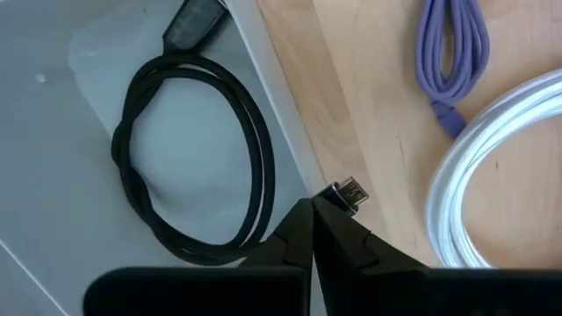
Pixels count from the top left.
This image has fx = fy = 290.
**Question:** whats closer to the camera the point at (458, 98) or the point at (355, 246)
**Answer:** The closer one is the point at (355, 246).

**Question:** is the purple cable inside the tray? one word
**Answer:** No

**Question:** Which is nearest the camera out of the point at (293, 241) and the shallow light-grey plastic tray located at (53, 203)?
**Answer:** Pretty sure it's the point at (293, 241).

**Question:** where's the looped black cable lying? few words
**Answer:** in the grey tray

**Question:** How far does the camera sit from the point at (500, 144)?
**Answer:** The camera is 14.7 cm from the point at (500, 144).

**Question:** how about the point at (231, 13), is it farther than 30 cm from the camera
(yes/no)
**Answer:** no

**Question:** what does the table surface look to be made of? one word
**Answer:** Wood

